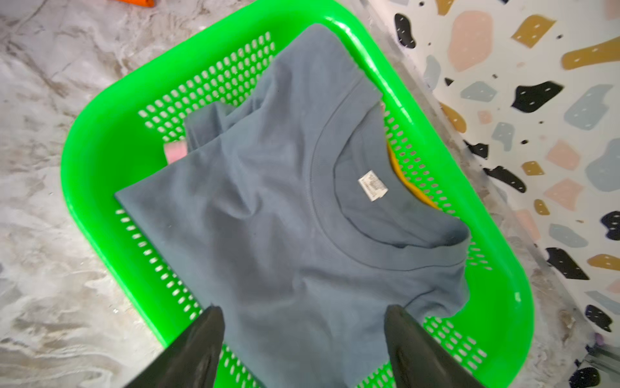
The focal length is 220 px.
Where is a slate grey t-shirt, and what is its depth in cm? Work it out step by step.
Location: (259, 217)
Opposite edges: (201, 303), (389, 164)
Size in the image = √((389 - 201)² + (303 - 164)²) = 234 px
True size ≈ 20.0 cm
Depth = focal length × true size / size in the image = 220 × 20.0 / 234 = 18.8 cm
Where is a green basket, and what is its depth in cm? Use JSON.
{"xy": [214, 66], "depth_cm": 18.1}
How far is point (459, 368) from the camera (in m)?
0.06
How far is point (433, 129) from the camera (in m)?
0.19
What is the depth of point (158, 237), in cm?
16.8
